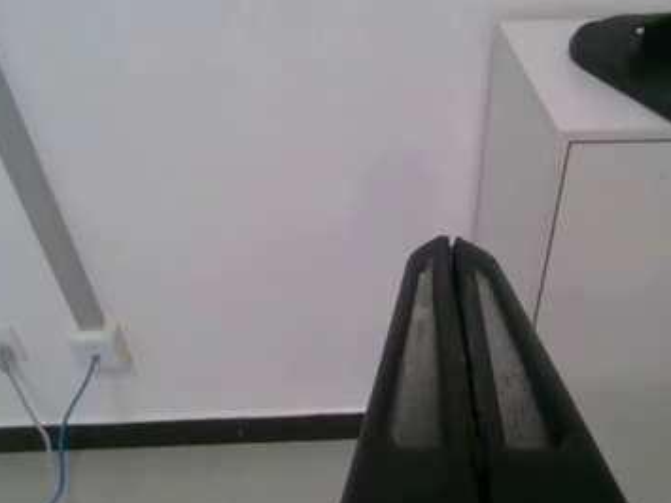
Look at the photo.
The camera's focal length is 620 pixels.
Operator: Please report the distance between the lens and the white cabinet at pixel column 668, row 297.
A) 23.3 in
B) 37.3 in
Robot: A
Operator: Identify whichever of the surface at column 70, row 396 and the surface at column 310, row 61 lies farther from the camera.
A) the surface at column 70, row 396
B) the surface at column 310, row 61
Robot: A
Operator: Need depth of the surface at column 129, row 14 from the camera.
A) 28.7 in
B) 53.5 in
Robot: A
Operator: For this image, is the surface at column 242, row 364 less than 100 in away from the camera?
A) No
B) Yes
Robot: B
Operator: distance from camera to the surface at column 171, row 473?
A) 44.9 in
B) 152.7 in
C) 82.8 in
D) 281.6 in
Robot: A
Operator: How far would I have to move to get from the surface at column 129, row 14 to the surface at column 127, row 394 in a straight line?
A) 227.4 in
B) 52.9 in
C) 109.7 in
D) 25.5 in
Robot: D
Operator: how much further is the surface at column 127, row 394 than the surface at column 146, row 27 from the cam
A) 14.4 in
B) 8.9 in
Robot: A
